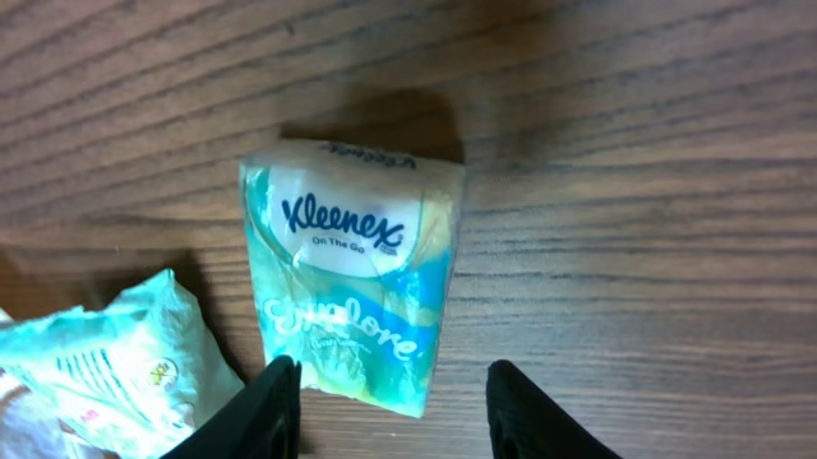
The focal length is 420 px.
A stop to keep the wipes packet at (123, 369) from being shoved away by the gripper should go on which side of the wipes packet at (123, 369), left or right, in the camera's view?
left
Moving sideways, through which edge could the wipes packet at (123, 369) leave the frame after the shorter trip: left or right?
left
